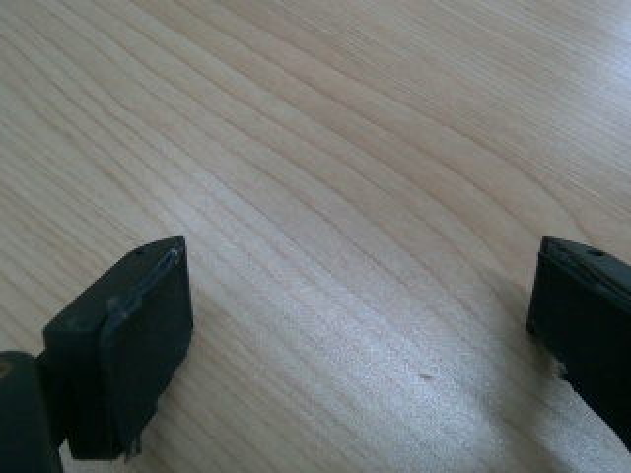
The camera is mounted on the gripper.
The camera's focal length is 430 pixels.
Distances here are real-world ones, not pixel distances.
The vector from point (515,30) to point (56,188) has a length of 162 millimeters.
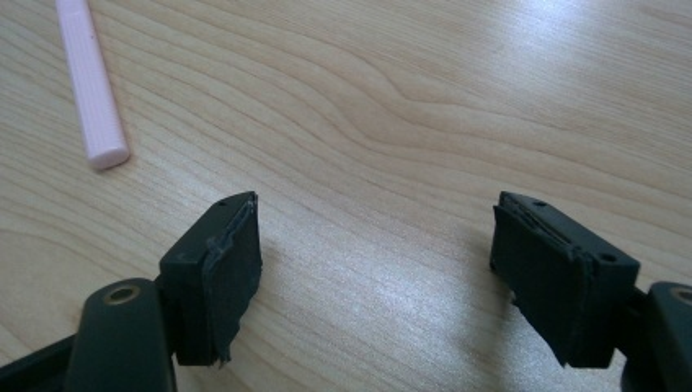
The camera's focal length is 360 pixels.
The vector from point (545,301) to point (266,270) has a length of 74 millimeters.
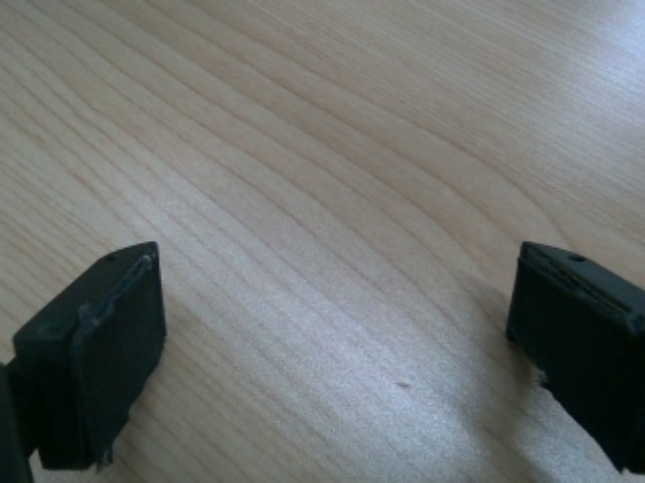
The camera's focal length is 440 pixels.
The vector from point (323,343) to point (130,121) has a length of 90 millimeters.
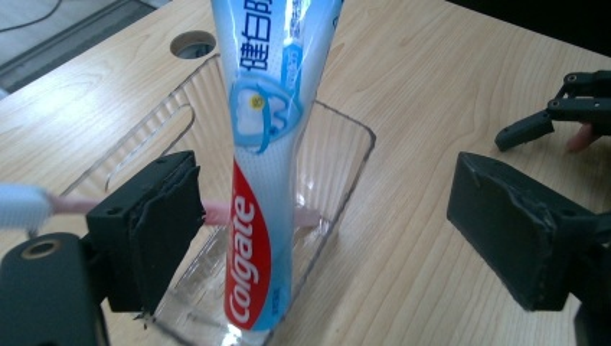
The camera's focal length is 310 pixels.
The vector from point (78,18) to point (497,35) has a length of 1618 millimeters.
